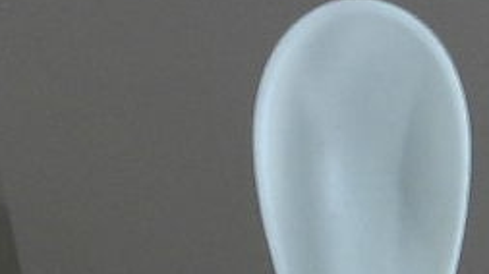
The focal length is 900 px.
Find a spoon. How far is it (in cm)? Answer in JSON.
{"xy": [358, 110], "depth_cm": 17.8}
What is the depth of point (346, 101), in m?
0.179
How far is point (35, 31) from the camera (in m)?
0.350
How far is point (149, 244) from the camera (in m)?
0.340
